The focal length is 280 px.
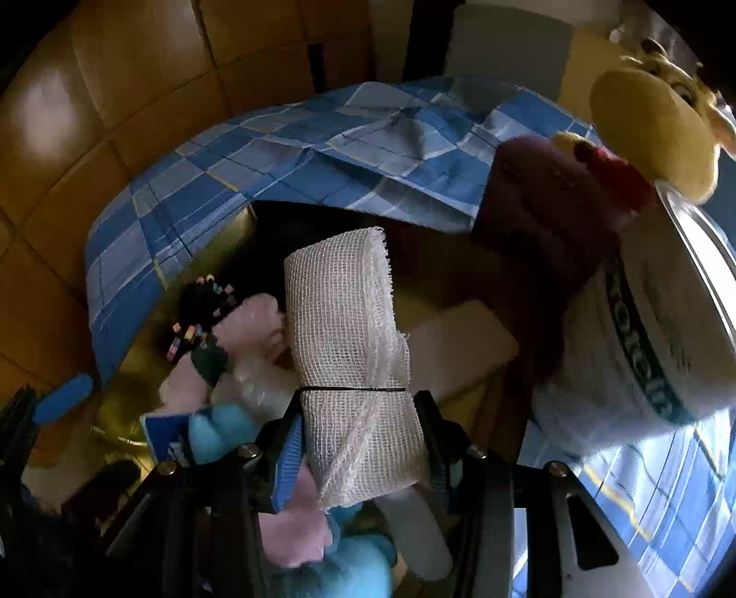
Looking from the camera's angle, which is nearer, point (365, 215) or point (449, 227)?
point (365, 215)

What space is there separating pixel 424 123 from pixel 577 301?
0.40 metres

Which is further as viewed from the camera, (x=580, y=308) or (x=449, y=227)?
(x=449, y=227)

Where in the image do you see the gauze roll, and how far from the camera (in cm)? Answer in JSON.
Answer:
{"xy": [349, 331], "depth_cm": 10.5}

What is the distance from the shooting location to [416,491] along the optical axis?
133 mm

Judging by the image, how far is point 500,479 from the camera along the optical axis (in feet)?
0.21

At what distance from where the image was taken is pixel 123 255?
12.95 inches

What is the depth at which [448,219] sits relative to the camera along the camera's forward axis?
0.899ft

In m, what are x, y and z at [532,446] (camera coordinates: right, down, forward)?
(0.126, 0.092, 0.166)

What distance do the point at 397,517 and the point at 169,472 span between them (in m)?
0.12

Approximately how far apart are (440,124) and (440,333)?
0.41 metres

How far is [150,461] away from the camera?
0.575ft

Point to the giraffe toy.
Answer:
[657, 123]

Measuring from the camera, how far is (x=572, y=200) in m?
0.14

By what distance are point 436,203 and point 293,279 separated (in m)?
0.24

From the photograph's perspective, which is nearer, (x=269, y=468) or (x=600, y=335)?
(x=269, y=468)

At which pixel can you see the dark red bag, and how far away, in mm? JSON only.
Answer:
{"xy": [538, 220], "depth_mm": 163}

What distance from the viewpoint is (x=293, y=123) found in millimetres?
485

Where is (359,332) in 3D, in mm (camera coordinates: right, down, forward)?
(-1, 4, 105)

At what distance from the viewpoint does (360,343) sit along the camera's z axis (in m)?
0.10
